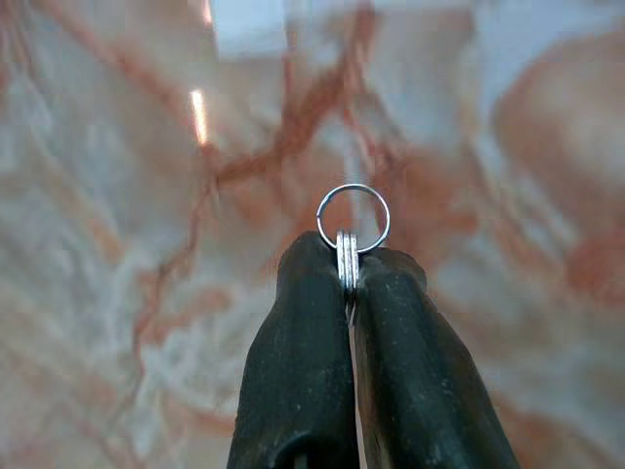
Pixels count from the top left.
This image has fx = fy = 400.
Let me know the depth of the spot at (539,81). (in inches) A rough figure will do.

5 inches

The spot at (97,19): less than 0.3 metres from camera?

yes

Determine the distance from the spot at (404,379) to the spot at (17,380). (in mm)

475 millimetres

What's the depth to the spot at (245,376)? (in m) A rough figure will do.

0.06 metres

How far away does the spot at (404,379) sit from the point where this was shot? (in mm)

57 millimetres

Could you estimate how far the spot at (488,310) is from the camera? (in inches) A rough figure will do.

6 inches

